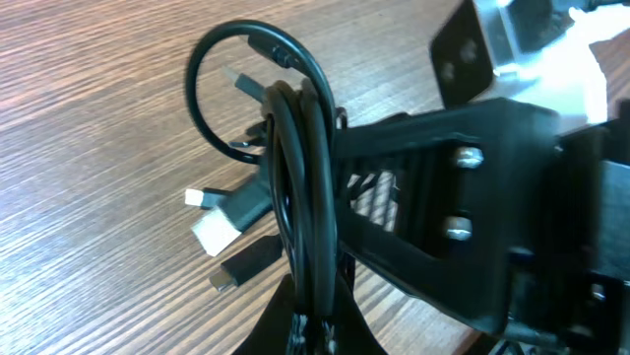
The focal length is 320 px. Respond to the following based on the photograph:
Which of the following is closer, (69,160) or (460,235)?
(460,235)

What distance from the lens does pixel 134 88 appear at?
21.0cm

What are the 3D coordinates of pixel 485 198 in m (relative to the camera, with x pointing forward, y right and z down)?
(0.088, 0.047, 0.006)

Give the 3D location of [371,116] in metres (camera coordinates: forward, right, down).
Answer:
(0.285, 0.050, -0.055)

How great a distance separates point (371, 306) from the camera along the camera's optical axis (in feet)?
0.893

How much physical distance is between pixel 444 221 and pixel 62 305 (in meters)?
0.219

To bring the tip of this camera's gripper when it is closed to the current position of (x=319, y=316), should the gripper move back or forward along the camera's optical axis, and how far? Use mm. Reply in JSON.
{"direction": "back", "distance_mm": 21}

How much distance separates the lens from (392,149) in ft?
0.328

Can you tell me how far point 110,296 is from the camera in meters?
0.197

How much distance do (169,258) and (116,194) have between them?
5.3 centimetres

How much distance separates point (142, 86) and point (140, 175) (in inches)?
2.34

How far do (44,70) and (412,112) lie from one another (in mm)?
281

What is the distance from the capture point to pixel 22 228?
18.2cm

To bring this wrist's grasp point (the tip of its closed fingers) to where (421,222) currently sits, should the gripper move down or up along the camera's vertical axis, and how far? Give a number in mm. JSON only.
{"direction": "up", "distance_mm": 20}

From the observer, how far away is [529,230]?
8.7 cm

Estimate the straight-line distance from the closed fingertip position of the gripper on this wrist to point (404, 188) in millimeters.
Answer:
44

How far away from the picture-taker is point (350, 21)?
0.928ft

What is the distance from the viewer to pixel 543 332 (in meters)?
0.080

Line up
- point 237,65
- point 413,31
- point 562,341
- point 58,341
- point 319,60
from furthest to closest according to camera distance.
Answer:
point 413,31
point 319,60
point 237,65
point 58,341
point 562,341

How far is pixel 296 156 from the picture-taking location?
0.078 metres

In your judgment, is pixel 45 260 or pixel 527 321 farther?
pixel 45 260

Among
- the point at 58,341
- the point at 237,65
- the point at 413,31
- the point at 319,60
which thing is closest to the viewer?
the point at 58,341

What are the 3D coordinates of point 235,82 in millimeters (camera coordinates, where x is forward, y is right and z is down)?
(219, -55, -66)

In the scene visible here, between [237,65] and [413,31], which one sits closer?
[237,65]

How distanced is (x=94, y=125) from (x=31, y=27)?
0.066 meters

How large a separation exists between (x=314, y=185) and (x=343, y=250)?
3.2cm

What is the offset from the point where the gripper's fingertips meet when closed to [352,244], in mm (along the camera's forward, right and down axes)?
(1, 12, -14)
